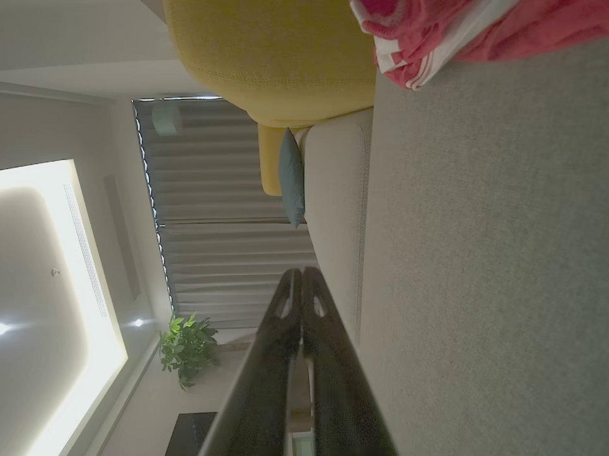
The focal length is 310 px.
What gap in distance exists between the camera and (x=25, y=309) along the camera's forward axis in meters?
2.234

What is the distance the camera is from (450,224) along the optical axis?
0.674 ft

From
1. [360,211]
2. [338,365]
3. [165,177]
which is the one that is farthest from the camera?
[165,177]

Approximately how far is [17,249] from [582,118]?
307.8 centimetres

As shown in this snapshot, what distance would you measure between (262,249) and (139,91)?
7.182 feet

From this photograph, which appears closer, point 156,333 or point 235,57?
point 235,57

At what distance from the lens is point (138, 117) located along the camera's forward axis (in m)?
3.589

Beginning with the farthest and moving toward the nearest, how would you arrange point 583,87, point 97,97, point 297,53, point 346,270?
point 97,97
point 346,270
point 297,53
point 583,87

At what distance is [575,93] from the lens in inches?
4.85

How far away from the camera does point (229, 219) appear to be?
3.989 m

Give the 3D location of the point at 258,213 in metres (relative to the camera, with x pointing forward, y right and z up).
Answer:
(3.995, -0.586, 0.187)

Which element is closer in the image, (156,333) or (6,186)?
(6,186)

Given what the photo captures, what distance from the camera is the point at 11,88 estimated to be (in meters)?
2.109

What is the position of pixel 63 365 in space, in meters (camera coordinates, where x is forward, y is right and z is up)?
(2.535, -2.094, -1.189)

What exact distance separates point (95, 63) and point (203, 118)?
2010mm

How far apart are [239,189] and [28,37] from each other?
7.961 feet

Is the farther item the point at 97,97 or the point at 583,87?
the point at 97,97

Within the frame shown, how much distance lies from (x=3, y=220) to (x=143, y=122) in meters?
1.911

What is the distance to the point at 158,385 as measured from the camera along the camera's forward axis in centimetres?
337.8

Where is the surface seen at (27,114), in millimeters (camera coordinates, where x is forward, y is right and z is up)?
(2409, -2173, 898)

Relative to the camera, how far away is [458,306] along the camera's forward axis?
19.7 centimetres

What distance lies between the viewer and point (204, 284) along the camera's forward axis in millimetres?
4216

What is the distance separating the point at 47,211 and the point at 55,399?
156.4 cm
